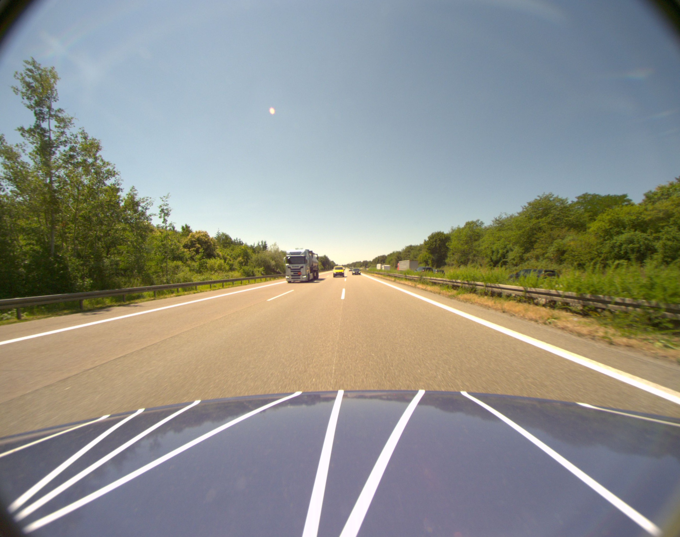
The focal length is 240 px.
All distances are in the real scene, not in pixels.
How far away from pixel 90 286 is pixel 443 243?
7585cm

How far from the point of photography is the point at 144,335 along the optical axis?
639cm

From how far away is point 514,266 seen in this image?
4026 cm

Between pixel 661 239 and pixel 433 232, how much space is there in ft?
177

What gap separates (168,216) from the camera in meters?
20.9

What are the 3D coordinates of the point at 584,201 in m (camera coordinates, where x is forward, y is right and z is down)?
(41.97, 42.65, -12.22)

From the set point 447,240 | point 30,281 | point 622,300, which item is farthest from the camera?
point 447,240

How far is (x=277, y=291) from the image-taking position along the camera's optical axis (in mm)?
17817

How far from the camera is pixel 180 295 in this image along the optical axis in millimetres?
15408

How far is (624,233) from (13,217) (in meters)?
47.4

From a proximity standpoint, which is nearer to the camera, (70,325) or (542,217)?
(70,325)

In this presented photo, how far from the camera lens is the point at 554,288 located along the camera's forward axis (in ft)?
22.9

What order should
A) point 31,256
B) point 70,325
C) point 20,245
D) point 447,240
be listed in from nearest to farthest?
point 70,325
point 31,256
point 20,245
point 447,240

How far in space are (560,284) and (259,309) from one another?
10649 millimetres

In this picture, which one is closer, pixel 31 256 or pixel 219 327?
pixel 219 327

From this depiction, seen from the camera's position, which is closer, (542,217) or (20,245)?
(20,245)

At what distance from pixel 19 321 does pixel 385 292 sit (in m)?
15.8

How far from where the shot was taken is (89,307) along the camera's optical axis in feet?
40.5

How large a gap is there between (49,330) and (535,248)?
53929 mm

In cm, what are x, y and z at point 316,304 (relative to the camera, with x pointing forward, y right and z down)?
(1112, -114, 154)

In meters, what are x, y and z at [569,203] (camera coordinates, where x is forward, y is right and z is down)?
(44.25, 42.36, -12.50)

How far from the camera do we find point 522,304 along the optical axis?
8.52 m

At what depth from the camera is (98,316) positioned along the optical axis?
939cm
